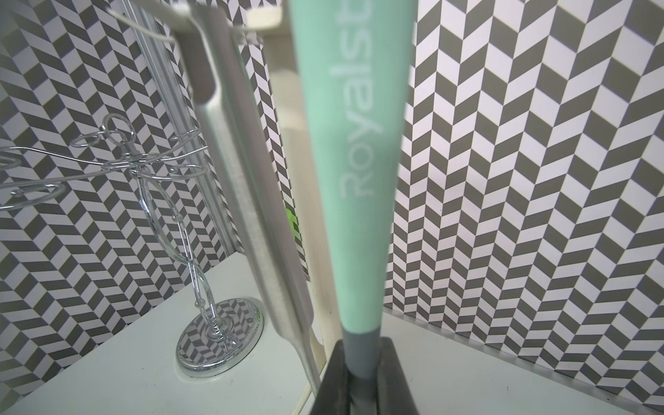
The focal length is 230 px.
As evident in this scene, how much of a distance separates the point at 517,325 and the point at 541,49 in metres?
0.347

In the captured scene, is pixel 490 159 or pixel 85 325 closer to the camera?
pixel 490 159

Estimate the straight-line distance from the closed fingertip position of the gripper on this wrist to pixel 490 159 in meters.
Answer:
0.278

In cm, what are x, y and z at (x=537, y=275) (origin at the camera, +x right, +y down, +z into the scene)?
(25.9, 7.5, 31.4)

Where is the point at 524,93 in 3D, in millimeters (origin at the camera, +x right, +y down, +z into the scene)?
(185, -118, 240)

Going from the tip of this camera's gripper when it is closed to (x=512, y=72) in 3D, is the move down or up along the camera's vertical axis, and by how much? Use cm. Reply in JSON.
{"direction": "up", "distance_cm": 18.8}

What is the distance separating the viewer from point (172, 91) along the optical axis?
49.0 centimetres

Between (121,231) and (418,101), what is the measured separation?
24.34 inches

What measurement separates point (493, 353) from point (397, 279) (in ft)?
0.617

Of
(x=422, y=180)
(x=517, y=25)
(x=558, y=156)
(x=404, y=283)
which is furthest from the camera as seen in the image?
(x=404, y=283)

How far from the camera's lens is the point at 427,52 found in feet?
0.865

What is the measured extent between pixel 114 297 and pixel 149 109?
1.244 feet

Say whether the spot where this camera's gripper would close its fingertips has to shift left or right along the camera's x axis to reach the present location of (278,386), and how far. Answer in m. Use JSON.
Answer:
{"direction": "left", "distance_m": 0.107}

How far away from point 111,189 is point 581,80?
0.734 meters

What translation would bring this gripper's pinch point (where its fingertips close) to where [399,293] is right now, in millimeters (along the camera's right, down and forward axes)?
(104, 90, 354)

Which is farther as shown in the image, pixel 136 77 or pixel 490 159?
pixel 136 77

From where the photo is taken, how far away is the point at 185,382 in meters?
0.380

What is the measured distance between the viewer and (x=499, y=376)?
0.361 m

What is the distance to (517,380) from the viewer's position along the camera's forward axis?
0.355 m

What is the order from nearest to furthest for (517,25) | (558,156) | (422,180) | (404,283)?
(517,25) < (558,156) < (422,180) < (404,283)

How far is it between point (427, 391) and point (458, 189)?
0.930 feet

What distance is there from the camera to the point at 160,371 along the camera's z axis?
1.315ft

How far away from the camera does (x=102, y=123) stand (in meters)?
0.432

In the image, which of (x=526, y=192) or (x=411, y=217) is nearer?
(x=526, y=192)

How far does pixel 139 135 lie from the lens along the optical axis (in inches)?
18.94

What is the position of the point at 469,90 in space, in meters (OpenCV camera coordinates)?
(0.138, -0.131, 0.260)

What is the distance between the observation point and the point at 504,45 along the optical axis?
0.759 ft
